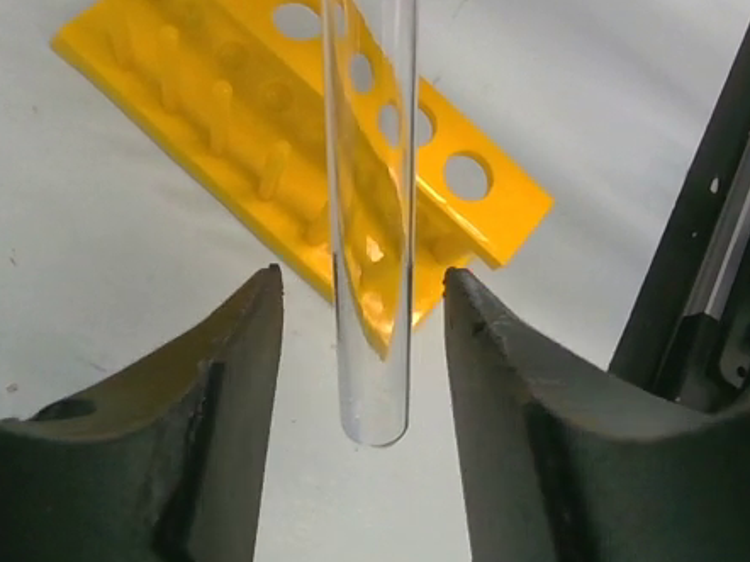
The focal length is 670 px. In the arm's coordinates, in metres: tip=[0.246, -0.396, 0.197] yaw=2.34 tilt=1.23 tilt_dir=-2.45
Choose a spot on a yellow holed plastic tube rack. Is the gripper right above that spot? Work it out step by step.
Yellow holed plastic tube rack: at (189, 51)
Spot straight below the gripper: (278, 367)
Gap right in the image: about -0.054 m
Gap up in the image: about 0.151 m
Image right, in the arm's axes = (cos(yaw), sin(yaw)) = (cos(2.34), sin(2.34)) = (-0.696, 0.718)
Image up, in the arm's axes = (-sin(yaw), cos(yaw)) = (-0.718, -0.696)
Move = gap right * image right + gap up * image up = -0.054 * (-0.696, 0.718) + 0.151 * (-0.718, -0.696) = (-0.071, -0.144) m
Goal = tip + move = (0.246, -0.396) + (-0.071, -0.144) = (0.175, -0.540) m
Length of the move = sqrt((-0.071)^2 + (-0.144)^2) = 0.161 m
Lined up (within 0.02 m)? 0.161 >= 0.02, so no
